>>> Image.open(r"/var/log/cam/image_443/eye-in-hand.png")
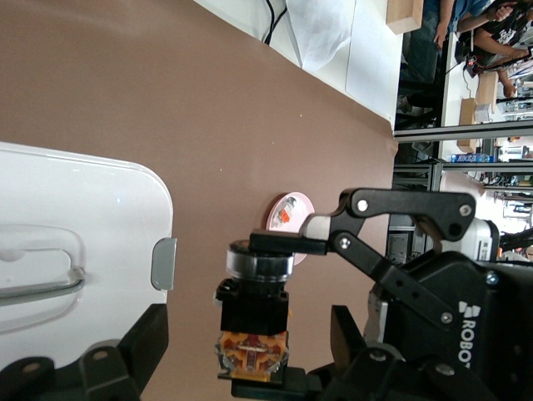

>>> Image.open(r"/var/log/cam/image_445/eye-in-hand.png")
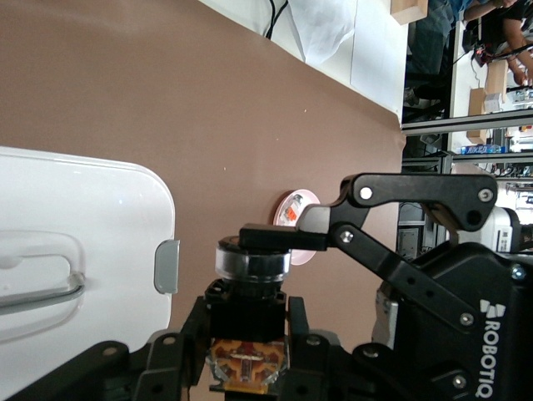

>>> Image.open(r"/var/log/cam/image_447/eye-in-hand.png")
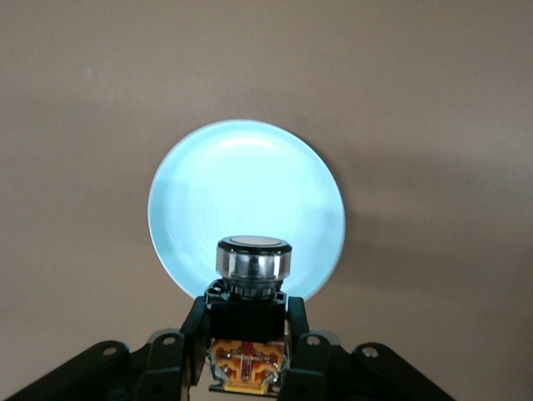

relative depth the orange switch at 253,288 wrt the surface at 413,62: -12.7 centimetres
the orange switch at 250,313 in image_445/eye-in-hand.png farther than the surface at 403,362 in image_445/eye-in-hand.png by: 3.3 centimetres
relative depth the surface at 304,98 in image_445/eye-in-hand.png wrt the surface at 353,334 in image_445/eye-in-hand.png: -23.3 centimetres
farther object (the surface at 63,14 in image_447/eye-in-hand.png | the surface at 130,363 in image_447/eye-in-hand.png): The surface at 63,14 in image_447/eye-in-hand.png
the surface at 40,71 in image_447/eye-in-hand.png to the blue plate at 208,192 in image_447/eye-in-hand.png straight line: 20.8 centimetres
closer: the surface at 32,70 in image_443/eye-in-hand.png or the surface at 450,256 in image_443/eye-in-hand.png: The surface at 450,256 in image_443/eye-in-hand.png
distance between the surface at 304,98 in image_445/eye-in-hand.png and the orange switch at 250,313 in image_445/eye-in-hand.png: 72.3 centimetres
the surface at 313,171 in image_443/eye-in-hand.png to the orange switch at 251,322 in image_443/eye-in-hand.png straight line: 73.4 centimetres
